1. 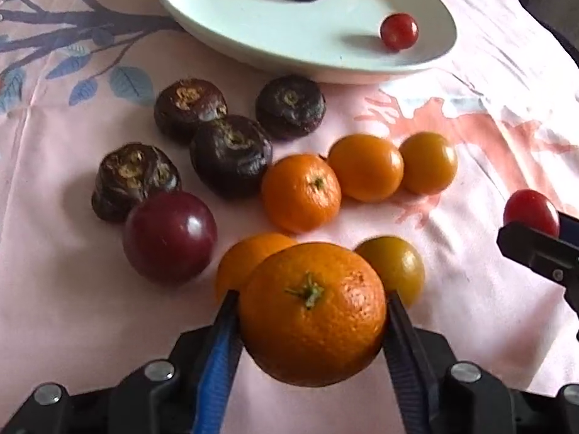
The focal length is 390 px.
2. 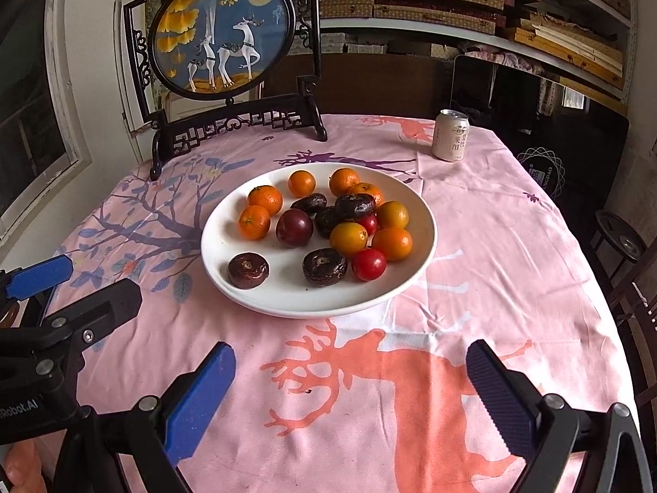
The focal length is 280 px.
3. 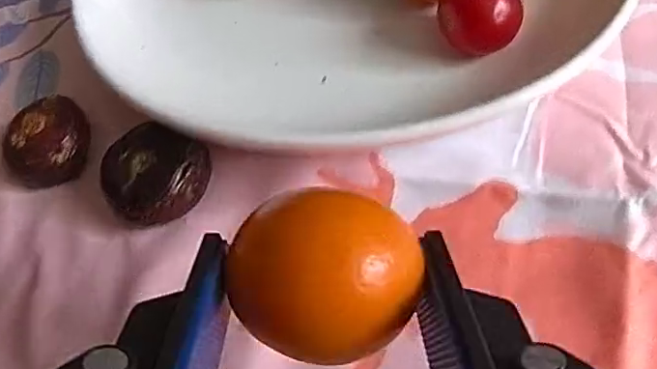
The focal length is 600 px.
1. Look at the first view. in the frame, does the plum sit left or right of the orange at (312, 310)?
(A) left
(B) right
A
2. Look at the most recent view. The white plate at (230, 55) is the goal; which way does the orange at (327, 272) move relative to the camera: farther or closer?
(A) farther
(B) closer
A
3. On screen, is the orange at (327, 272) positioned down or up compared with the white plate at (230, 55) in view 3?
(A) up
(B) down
B
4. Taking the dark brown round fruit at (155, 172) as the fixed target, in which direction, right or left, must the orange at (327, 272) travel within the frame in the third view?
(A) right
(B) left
B
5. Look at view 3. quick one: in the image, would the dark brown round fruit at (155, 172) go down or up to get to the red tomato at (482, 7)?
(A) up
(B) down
A
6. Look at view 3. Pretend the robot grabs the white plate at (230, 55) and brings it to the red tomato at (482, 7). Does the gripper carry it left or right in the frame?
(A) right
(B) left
A
